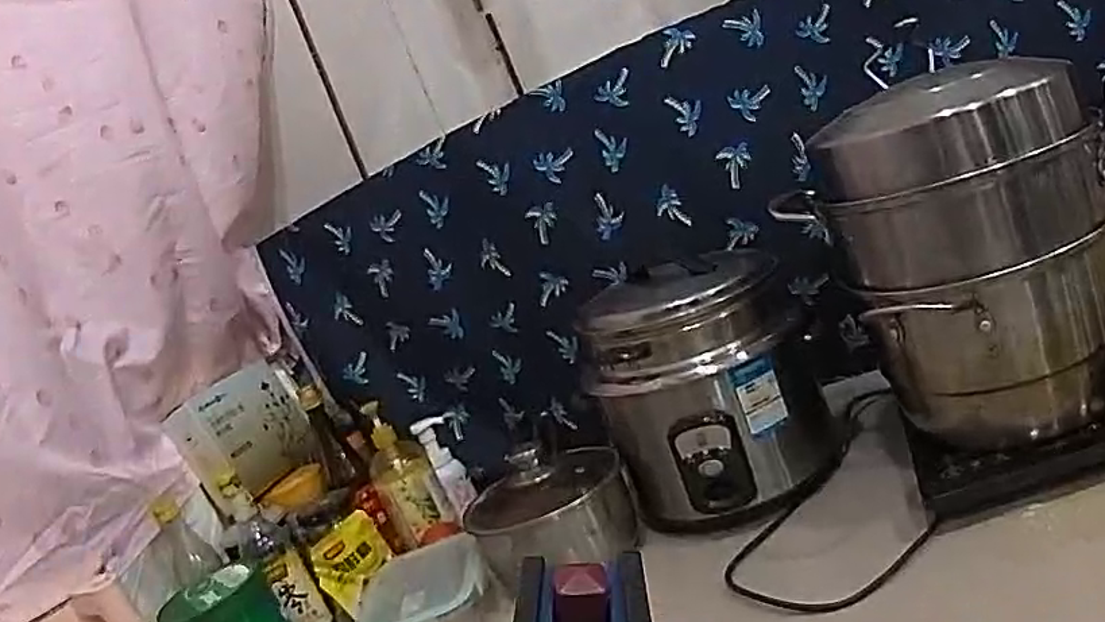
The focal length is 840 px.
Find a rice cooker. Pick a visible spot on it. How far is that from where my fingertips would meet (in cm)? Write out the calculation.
Where the fingertips would meet: at (591, 608), depth ≈ 12.9 cm
Rice cooker: at (702, 381), depth ≈ 82.2 cm
Ahead = object depth − fingertip depth = 82.2 − 12.9 = 69.3 cm
Right of the fingertips ≈ 11.5 cm
Down from the fingertips ≈ -3.3 cm
Distance = √(ahead² + right² + down²) = √(69.3² + 11.5² + (-3.3)²) = 70.3 cm
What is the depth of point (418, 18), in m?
1.15
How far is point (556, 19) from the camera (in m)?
1.10
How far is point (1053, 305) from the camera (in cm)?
62.2
